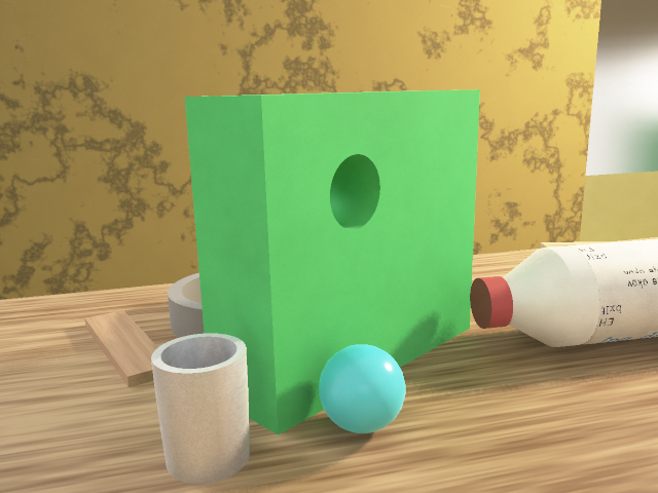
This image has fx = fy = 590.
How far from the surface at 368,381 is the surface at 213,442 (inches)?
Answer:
3
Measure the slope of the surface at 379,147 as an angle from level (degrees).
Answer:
90
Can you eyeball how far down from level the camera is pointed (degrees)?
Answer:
15
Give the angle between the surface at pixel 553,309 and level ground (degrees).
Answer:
86
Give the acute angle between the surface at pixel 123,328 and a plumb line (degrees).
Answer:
90
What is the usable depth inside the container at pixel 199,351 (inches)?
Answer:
2
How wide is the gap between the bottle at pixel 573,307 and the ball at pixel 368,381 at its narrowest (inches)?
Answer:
3
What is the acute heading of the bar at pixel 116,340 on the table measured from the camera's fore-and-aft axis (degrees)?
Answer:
34
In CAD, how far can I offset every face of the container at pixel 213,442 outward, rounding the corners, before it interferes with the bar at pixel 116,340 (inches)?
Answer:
3
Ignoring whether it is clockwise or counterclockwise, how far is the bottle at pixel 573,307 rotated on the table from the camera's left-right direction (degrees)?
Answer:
10
